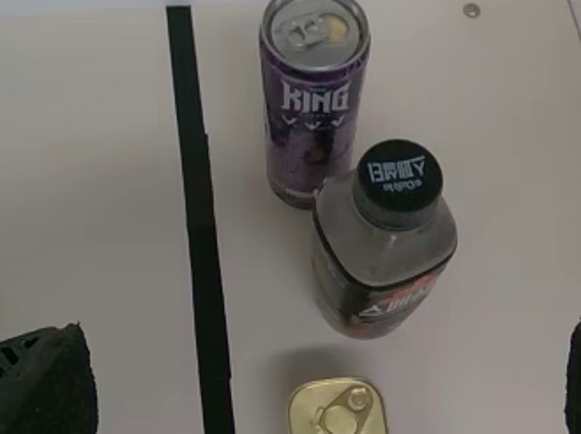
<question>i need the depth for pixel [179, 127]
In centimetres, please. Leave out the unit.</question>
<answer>52</answer>
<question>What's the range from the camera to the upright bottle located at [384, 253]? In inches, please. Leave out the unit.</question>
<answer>13</answer>
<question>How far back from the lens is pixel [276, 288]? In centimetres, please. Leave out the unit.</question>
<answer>46</answer>
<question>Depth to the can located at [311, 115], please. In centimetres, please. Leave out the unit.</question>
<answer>39</answer>
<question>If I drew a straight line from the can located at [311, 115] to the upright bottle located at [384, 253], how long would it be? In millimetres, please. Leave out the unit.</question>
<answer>95</answer>
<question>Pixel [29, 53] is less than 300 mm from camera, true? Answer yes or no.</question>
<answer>no</answer>
